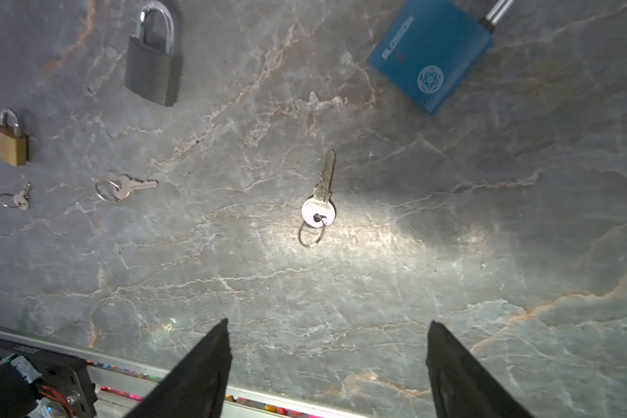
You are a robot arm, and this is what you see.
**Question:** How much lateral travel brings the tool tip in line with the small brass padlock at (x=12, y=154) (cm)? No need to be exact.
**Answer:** From here, 26 cm left.

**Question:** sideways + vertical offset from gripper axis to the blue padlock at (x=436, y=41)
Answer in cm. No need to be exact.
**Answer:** The gripper should go 5 cm right and 9 cm up.

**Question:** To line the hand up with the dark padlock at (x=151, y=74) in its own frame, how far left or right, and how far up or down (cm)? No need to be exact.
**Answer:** The in-plane displacement from the gripper axis to the dark padlock at (x=151, y=74) amounts to 10 cm left and 7 cm up.

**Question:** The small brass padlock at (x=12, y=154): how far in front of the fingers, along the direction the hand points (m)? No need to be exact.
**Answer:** Something like 0.15 m.

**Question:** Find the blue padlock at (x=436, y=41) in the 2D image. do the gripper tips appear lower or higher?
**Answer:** The gripper tips are lower in the 2D image.

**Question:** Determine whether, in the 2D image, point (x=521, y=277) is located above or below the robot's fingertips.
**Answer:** In the 2D image, point (x=521, y=277) is above the robot's fingertips.

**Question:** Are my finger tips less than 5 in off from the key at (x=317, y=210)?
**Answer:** yes

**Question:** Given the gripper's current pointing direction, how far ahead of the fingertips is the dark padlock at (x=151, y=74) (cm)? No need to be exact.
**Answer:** About 11 cm along the axis.

